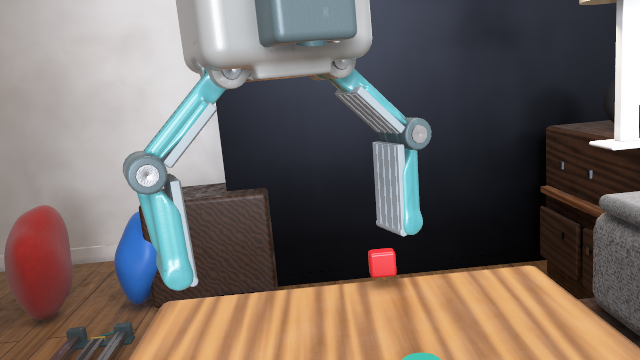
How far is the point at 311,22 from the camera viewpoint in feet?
0.592

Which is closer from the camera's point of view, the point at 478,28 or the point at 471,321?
the point at 471,321

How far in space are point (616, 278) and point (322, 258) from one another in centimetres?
151.6

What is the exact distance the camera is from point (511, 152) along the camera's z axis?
102.62 inches

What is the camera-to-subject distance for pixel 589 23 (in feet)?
8.225

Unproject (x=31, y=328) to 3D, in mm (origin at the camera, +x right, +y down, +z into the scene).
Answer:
(-1345, 692, 2449)

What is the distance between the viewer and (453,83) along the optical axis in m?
2.532

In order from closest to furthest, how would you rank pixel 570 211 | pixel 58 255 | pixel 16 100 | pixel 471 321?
pixel 471 321, pixel 570 211, pixel 58 255, pixel 16 100

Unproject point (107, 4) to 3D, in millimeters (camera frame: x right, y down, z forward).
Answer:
(-1274, -1052, 3149)

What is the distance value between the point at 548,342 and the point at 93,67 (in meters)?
3.209

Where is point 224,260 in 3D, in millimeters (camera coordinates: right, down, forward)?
(-456, 384, 2506)

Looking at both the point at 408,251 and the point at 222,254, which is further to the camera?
the point at 408,251

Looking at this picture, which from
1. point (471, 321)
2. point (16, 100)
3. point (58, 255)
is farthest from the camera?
point (16, 100)

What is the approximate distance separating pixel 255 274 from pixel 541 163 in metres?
1.518

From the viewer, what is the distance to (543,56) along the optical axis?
2526 millimetres

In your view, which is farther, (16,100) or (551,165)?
(16,100)

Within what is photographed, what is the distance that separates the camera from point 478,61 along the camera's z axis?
2.518m

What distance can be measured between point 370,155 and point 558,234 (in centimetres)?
91.2

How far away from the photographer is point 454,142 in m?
2.585

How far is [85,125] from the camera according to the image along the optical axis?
3274mm

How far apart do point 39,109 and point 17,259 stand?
1308mm

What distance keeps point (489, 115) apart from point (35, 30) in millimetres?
2672

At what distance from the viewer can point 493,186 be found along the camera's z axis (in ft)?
8.644
